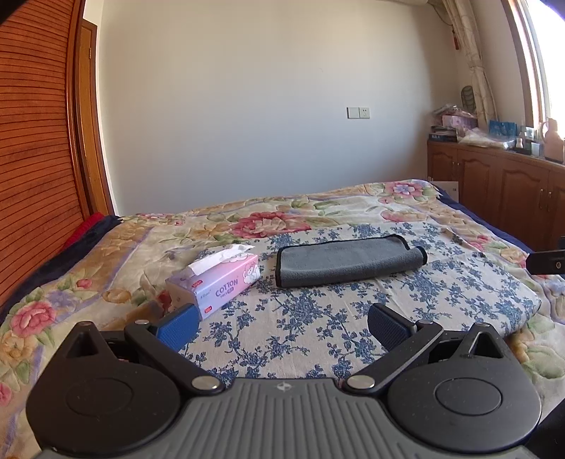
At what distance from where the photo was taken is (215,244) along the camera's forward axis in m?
0.721

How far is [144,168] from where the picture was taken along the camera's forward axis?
1.651m

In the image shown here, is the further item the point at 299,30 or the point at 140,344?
the point at 299,30

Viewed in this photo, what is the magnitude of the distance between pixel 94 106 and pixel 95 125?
15.4 centimetres

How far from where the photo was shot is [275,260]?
570 mm

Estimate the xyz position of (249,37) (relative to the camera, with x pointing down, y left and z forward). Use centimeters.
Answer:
(-140.1, 24.3, 136.2)

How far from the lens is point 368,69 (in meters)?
1.500

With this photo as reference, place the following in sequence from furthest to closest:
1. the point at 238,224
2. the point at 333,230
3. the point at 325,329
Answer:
the point at 238,224 > the point at 333,230 > the point at 325,329

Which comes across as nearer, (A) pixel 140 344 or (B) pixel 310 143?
(A) pixel 140 344

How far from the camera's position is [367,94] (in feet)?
5.167

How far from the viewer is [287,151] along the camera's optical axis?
1.710 m

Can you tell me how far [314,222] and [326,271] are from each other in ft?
1.344

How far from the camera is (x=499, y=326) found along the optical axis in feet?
0.904

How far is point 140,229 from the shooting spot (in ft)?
2.734

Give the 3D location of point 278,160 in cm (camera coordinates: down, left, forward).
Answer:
(-57.1, 4.8, 173.0)

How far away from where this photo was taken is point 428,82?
1526mm

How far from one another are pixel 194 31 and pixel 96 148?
1.082 metres

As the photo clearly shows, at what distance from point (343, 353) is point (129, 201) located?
1.962 metres

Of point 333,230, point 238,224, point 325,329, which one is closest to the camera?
point 325,329

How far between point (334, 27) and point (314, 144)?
927 mm

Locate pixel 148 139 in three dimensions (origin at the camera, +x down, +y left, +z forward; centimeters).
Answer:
(-74.2, 96.5, 157.4)

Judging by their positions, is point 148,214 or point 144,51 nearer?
point 148,214

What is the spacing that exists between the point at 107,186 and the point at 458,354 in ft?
6.936
